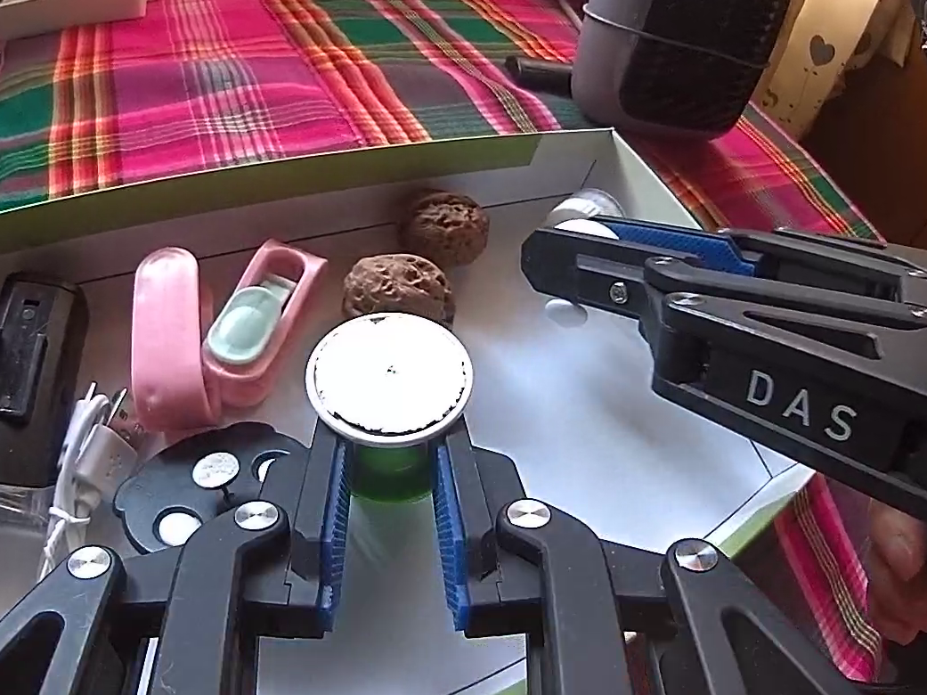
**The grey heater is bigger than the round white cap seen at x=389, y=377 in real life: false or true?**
true

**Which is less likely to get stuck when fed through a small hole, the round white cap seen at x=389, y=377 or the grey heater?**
the round white cap

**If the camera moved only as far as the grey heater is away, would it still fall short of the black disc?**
no

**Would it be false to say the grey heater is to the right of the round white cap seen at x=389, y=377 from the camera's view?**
no

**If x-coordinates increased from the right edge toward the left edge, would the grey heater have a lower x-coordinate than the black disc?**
yes

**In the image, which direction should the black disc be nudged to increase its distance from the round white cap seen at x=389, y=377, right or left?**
left

